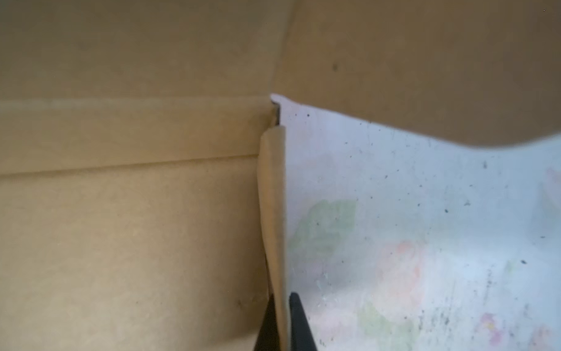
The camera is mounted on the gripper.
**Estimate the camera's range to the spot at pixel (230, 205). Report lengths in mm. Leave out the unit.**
106

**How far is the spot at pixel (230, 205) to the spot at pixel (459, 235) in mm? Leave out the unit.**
162

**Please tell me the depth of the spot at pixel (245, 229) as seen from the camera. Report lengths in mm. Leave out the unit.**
107

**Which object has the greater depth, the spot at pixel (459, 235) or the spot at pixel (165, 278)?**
spot at pixel (459, 235)

